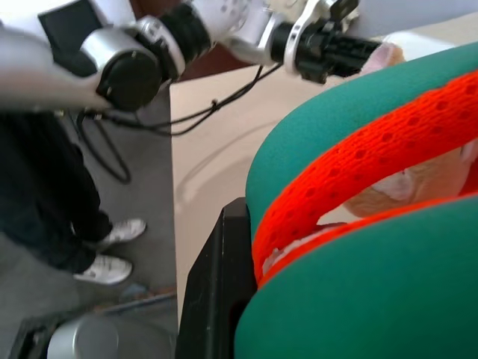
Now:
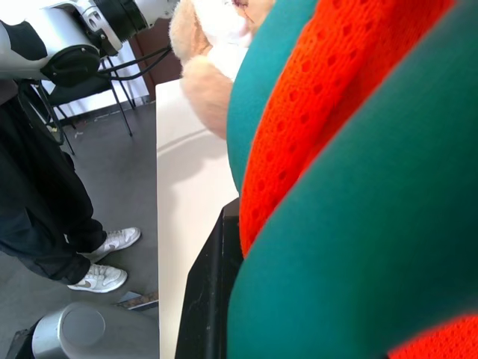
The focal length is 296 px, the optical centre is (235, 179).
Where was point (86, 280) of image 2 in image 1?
[91, 270]
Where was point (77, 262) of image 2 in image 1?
[83, 253]
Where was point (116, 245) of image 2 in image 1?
[122, 236]
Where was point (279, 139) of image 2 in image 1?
moved
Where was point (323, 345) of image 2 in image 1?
out of view
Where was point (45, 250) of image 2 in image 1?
[52, 242]
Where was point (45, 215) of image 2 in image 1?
[54, 207]
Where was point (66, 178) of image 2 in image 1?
[74, 170]
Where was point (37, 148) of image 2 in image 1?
[46, 139]
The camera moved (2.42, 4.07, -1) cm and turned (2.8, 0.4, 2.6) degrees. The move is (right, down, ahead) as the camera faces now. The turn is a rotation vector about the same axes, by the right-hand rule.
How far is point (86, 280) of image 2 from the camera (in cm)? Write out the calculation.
Match in image 1: (91, 270)
Lens distortion: small
Without the rotation = (91, 270) rotated by (-2.8, -0.4, -2.6) degrees = (91, 293)
Disparity in y = 293 - 280 = 13 px
Pixels from centre = 293 - 179 = 114 px
Depth = (focal length × move down - pixels from centre × move ahead) / disparity = (296 × 4.07 - 114 × (-1)) / 13 = (1204.72 - (-114)) / 13 = 1318.72 / 13 = 101.4 cm
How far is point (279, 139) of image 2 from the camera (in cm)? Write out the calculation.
Match in image 1: it moved, so can't triangulate
Depth by eye ≈ 6.0 cm
